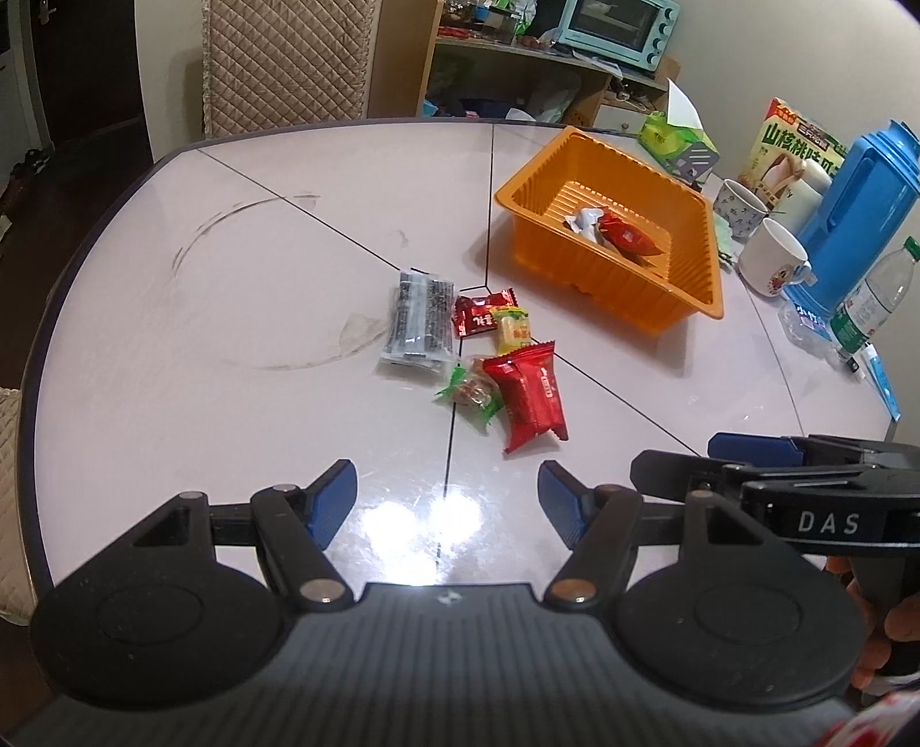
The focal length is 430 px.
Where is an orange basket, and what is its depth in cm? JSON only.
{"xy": [579, 172], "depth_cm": 50.5}
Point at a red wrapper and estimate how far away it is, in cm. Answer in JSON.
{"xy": [525, 377], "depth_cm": 26.2}
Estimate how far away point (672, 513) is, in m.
0.085
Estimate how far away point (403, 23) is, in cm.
86.2
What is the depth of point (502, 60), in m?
1.220
